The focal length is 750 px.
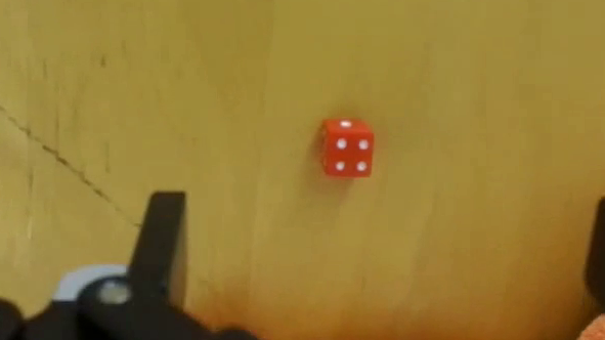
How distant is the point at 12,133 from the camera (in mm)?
247

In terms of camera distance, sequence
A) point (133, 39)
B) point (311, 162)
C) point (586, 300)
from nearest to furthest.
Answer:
point (133, 39)
point (311, 162)
point (586, 300)

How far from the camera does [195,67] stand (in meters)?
0.25

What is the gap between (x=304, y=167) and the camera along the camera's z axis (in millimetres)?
262

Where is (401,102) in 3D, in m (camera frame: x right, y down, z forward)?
(0.033, -0.023, 0.258)

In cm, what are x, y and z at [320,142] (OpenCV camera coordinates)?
(0.6, -1.0, 26.0)

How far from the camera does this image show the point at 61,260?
26.3cm

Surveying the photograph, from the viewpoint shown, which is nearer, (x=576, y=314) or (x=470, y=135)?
(x=470, y=135)

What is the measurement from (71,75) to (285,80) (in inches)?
2.80

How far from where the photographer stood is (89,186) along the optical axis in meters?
0.26

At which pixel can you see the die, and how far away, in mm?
(348,149), 253 mm

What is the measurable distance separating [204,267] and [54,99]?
79 mm

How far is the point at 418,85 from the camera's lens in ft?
0.84

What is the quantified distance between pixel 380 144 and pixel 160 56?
81mm

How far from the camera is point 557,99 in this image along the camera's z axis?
0.866ft

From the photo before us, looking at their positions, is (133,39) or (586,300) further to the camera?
(586,300)

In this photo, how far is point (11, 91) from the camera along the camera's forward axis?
0.24m
